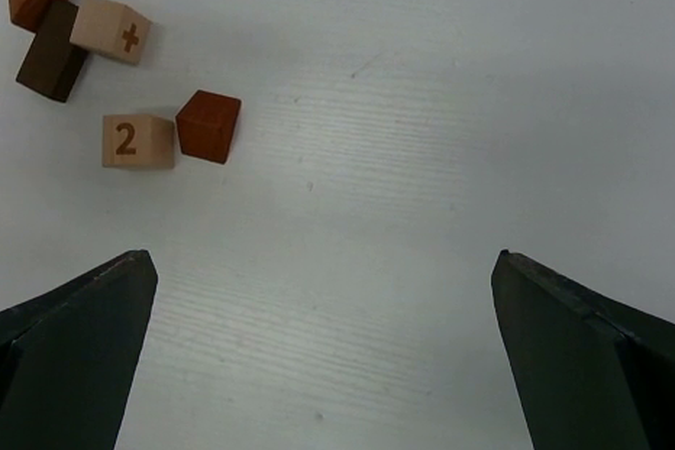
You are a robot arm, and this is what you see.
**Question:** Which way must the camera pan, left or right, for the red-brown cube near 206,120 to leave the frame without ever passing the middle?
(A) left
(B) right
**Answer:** (B)

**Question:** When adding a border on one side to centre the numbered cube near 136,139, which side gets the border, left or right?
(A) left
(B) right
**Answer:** (A)

